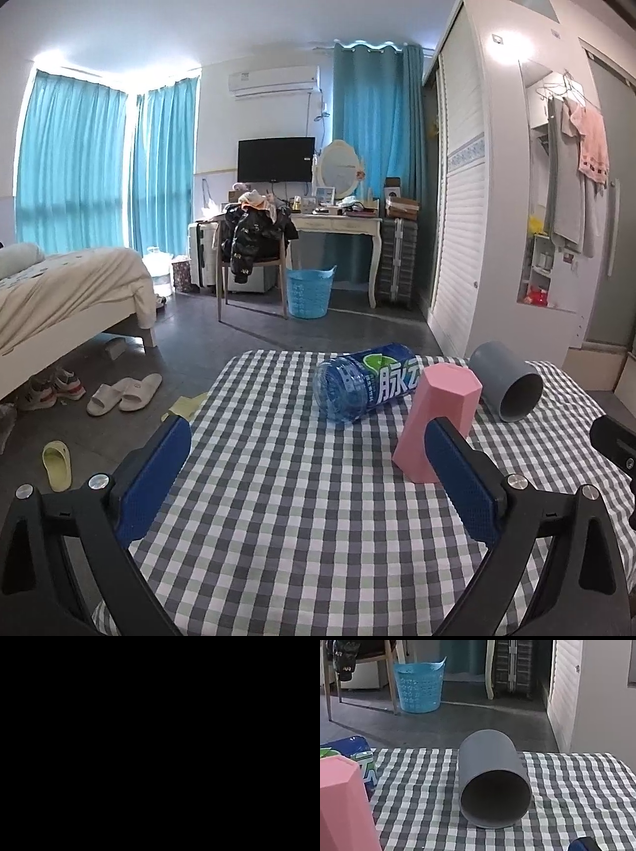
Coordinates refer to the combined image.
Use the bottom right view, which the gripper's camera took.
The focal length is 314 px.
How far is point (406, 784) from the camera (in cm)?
38.6
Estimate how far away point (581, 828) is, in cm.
29.5
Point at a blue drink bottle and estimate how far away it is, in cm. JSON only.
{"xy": [352, 747], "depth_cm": 34.3}
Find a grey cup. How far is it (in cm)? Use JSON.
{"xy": [491, 783], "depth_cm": 36.5}
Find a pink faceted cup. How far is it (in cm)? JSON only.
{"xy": [339, 821], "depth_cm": 22.5}
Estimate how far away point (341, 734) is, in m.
1.822
